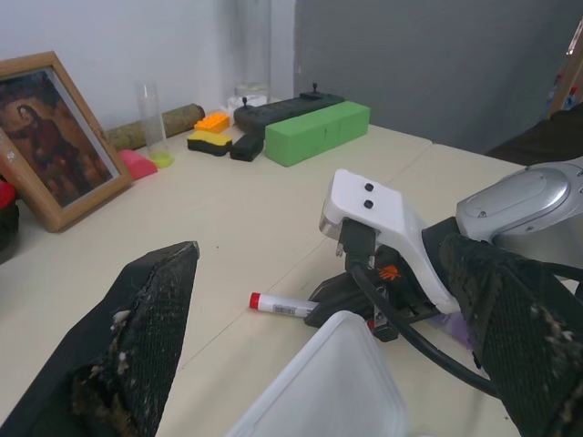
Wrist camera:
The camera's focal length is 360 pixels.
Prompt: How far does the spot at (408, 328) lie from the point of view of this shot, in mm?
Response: It's 191 mm away.

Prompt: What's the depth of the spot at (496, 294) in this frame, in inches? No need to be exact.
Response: About 3 in from the camera.

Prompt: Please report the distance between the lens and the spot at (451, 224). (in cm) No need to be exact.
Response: The spot at (451, 224) sits about 23 cm away.

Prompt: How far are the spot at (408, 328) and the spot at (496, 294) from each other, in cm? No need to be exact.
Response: 12 cm or so.

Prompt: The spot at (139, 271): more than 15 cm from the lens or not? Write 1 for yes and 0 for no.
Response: 0

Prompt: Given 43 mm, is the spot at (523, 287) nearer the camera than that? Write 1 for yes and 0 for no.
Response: 0

